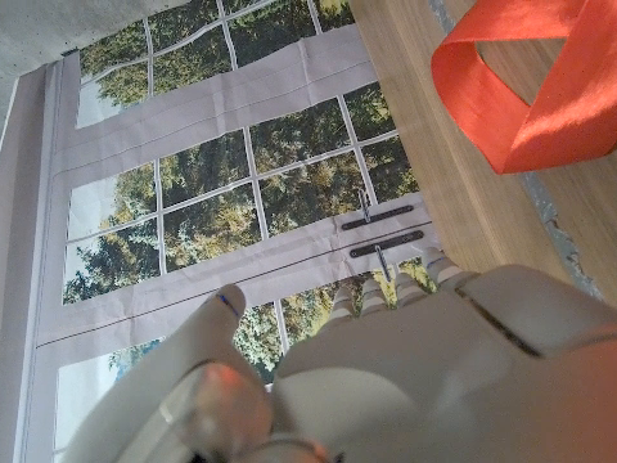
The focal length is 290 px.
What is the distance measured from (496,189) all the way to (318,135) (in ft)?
1.223

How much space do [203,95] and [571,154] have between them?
670 millimetres

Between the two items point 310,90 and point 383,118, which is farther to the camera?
point 310,90

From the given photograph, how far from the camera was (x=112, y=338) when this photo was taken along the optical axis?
20.42 inches

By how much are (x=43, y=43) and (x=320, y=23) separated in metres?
0.784

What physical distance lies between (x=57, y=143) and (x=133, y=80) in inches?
8.65

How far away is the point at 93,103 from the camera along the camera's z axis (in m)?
0.729

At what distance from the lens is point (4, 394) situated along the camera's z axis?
0.535m

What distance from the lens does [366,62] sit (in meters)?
0.581

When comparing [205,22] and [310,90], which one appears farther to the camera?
[205,22]

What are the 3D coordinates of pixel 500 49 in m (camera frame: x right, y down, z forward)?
(0.132, -0.114, 0.189)

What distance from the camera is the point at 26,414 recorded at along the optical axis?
50.9 cm

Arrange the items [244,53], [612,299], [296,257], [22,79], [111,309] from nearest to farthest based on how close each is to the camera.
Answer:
[612,299] < [296,257] < [111,309] < [244,53] < [22,79]

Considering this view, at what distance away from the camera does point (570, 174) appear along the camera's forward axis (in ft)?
0.518

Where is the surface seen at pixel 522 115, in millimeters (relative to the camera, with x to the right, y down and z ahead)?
(142, -70, 180)

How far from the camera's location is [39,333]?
554mm

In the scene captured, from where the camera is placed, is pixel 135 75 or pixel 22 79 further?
pixel 22 79

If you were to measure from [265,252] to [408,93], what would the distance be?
12.58 inches

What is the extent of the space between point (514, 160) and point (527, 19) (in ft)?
0.212

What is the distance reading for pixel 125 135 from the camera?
26.36 inches

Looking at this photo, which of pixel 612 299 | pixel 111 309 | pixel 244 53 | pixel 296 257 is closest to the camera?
pixel 612 299

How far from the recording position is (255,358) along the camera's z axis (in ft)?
1.485

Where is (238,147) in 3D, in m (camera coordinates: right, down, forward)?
(-0.136, -0.153, 0.585)
